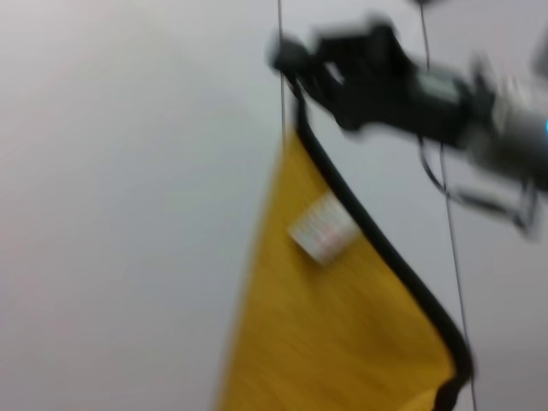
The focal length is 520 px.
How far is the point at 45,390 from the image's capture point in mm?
431

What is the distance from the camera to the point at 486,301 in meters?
0.827

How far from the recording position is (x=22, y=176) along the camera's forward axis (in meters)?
0.476

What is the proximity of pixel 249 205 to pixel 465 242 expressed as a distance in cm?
45.1

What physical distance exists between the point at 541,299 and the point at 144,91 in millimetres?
635

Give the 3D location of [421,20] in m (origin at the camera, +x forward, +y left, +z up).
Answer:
(1.039, -0.303, 0.370)

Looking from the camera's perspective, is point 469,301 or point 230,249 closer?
point 230,249

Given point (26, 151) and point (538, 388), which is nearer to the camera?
point (26, 151)

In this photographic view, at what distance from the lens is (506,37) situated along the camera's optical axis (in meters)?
0.941

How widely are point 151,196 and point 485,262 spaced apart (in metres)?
0.572

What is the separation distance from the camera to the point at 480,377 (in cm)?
79.7

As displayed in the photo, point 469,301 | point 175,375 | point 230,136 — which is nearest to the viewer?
point 175,375

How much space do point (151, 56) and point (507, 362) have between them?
65.7 centimetres

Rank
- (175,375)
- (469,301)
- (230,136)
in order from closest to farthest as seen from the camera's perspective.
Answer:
1. (175,375)
2. (230,136)
3. (469,301)

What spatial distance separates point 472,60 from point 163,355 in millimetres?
794

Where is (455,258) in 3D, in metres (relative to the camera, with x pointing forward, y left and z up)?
(0.853, -0.305, -0.081)

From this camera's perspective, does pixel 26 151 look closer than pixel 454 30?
Yes

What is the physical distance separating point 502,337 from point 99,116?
655 mm

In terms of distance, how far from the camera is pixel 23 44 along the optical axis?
0.505 meters

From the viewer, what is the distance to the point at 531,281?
2.612 ft

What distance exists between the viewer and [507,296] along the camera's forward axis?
0.811m

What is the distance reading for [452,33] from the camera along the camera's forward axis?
1018 millimetres

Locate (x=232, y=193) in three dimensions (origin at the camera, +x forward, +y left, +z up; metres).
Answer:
(0.587, 0.040, 0.016)
